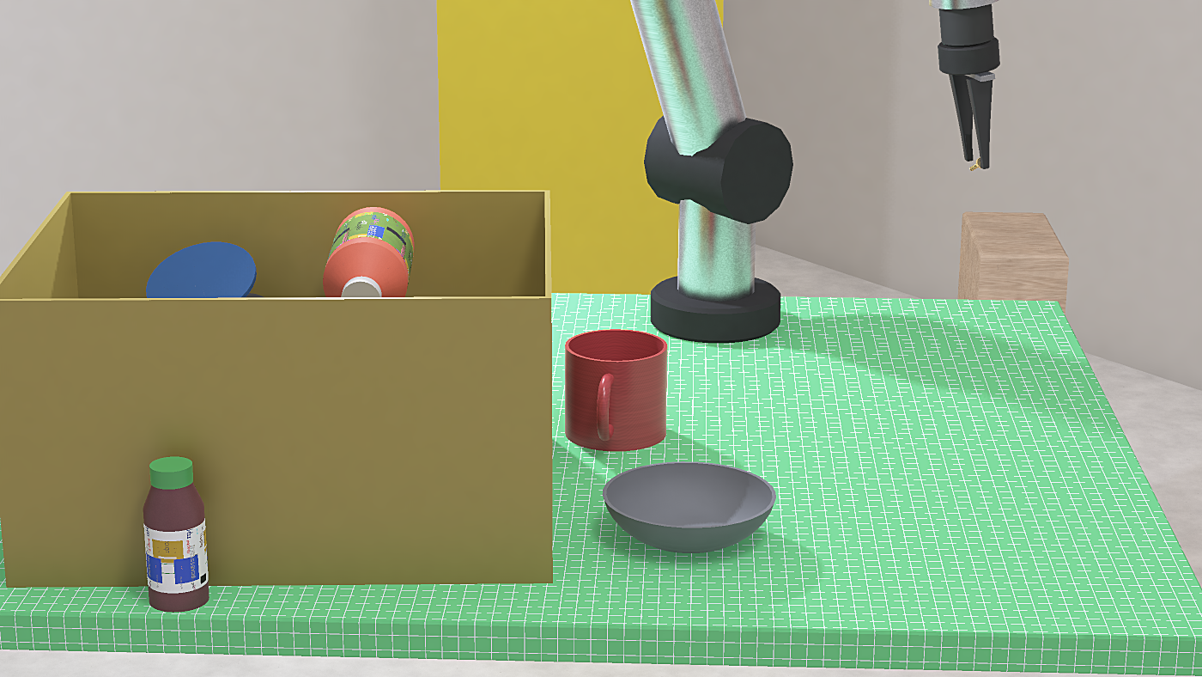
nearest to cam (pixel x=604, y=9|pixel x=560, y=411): pixel x=560, y=411
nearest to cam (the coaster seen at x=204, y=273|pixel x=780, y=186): coaster seen at x=204, y=273
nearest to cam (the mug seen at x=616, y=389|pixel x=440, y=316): pixel x=440, y=316
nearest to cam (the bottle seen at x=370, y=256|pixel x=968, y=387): bottle seen at x=370, y=256
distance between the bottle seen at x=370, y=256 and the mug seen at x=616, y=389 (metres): 0.3
